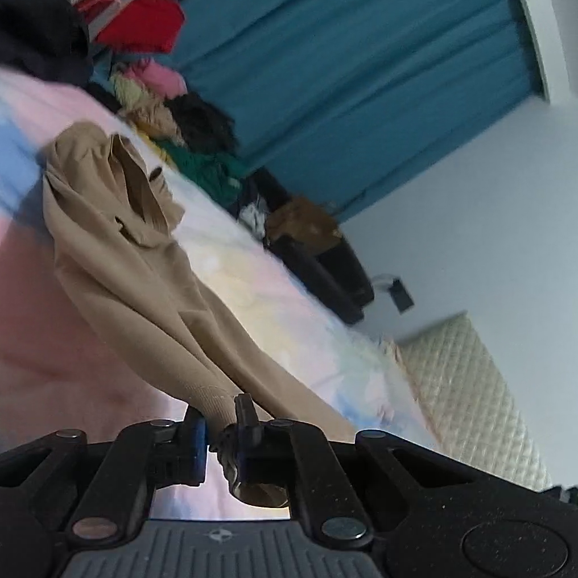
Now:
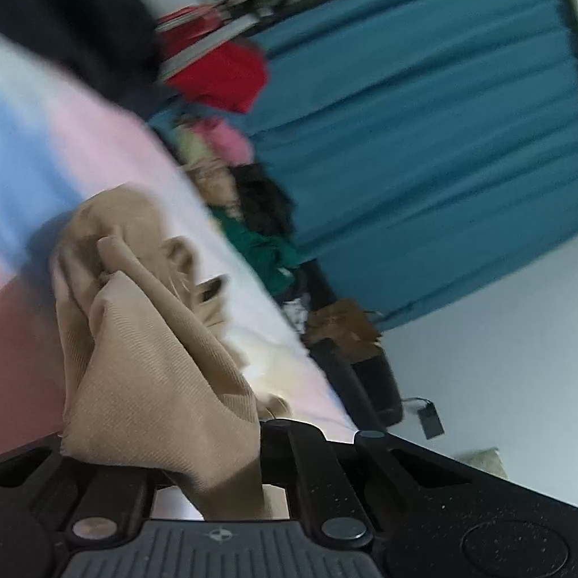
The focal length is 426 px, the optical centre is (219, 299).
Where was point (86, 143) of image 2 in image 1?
[43, 120]
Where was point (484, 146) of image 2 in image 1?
[405, 37]
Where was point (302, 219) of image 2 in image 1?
[242, 133]
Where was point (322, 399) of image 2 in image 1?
[281, 283]
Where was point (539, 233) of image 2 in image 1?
[475, 110]
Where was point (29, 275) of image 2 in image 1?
[31, 222]
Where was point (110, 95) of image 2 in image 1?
[51, 77]
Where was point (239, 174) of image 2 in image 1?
[176, 106]
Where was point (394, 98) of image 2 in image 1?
[308, 9]
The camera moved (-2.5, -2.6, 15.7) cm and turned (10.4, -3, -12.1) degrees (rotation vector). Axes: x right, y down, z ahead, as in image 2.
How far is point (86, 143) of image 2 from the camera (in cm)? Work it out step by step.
Match in image 1: (43, 120)
Lens distortion: too large to triangulate
Estimated depth ≈ 46.1 cm
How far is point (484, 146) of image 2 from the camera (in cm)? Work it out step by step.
Match in image 1: (405, 37)
Lens distortion: too large to triangulate
Estimated depth ≈ 161.4 cm
